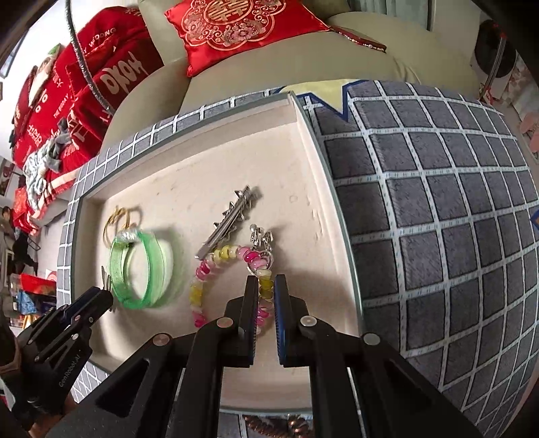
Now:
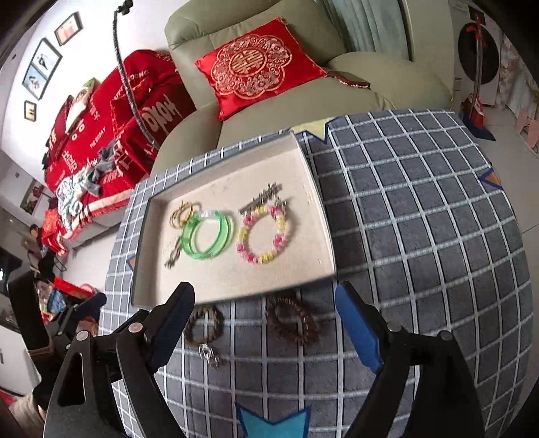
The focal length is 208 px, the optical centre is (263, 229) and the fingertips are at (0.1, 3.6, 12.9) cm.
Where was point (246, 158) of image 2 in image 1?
[210, 134]
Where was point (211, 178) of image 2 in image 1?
[156, 167]
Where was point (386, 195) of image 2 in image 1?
[442, 235]
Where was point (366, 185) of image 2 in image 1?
[415, 214]
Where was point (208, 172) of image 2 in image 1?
[152, 157]
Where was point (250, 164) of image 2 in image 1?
[214, 146]
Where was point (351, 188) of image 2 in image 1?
[393, 215]
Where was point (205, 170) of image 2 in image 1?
[149, 154]
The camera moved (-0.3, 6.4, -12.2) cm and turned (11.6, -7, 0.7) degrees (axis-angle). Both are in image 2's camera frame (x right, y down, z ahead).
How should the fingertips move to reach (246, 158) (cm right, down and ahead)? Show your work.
Match in image 1: (210, 134)
Lens distortion: noticeable, but triangulation still works here
Corrected for the turn = (210, 134) rotated by (-11.6, 7, -0.7) degrees = (238, 183)
Parallax in y = 183 - 158 = 25 px
Pixels from centre = 183 - 229 = -46 px
Depth = (focal length * move down - pixels from centre * move ahead) / parallax = (208 * 6.4 - (-46) * (-12.2)) / 25 = (1331.2 - 561.2) / 25 = 770 / 25 = 30.8 cm
Right of the camera: about -2.7 cm
Down from the camera: about -11.1 cm
Offset = (right, down, depth) - fingertips = (-2.7, -11.1, 30.8) - (0.1, 3.6, 12.9) = (-2.8, -14.7, 17.9) cm
If I closed now, would that point be between the fingertips? no
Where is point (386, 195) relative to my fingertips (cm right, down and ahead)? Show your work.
Match in image 1: (442, 235)
Lens distortion: too large to triangulate
Estimated depth: about 21.1 cm
Right of the camera: about 14.4 cm
Down from the camera: about -4.1 cm
Offset = (right, down, depth) - fingertips = (14.4, -4.1, 21.1) - (0.1, 3.6, 12.9) = (14.3, -7.7, 8.2) cm
If I closed now, would that point be between the fingertips? no
